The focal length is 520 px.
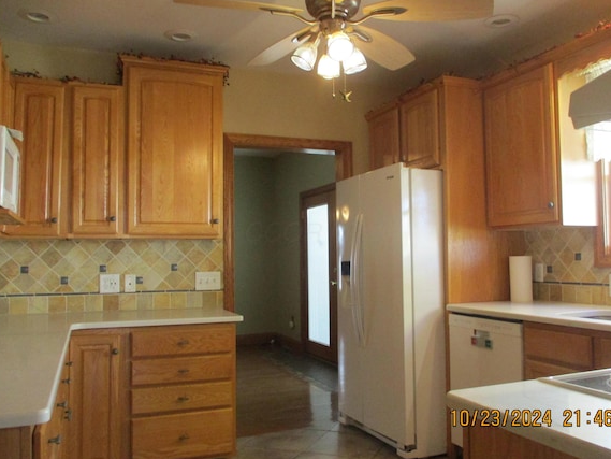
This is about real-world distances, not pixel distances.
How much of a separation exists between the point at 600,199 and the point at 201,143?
2.32m

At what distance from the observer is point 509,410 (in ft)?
3.19

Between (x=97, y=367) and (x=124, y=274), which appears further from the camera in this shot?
(x=124, y=274)

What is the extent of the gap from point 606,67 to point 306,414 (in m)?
2.94

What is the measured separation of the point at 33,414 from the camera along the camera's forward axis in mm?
1175

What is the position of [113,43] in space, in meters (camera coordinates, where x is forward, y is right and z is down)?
(3.33, -1.21, -1.17)

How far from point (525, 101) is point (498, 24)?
492mm

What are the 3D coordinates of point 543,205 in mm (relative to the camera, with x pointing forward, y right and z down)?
(2843, 1307, -130)

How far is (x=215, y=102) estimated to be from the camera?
326 cm

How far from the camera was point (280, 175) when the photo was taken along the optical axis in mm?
6991

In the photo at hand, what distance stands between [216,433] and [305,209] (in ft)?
12.3

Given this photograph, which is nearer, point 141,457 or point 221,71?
point 141,457

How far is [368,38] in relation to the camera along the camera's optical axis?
7.00ft

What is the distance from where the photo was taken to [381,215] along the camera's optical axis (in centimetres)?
317

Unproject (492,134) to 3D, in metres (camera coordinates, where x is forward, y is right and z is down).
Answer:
(3.19, 1.15, -0.58)

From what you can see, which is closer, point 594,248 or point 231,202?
point 594,248

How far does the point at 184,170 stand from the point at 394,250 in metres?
1.35

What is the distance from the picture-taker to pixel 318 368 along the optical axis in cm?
545

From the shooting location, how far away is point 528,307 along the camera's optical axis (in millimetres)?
2794

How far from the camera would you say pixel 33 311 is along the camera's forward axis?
3.18 meters

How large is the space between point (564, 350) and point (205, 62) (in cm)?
253
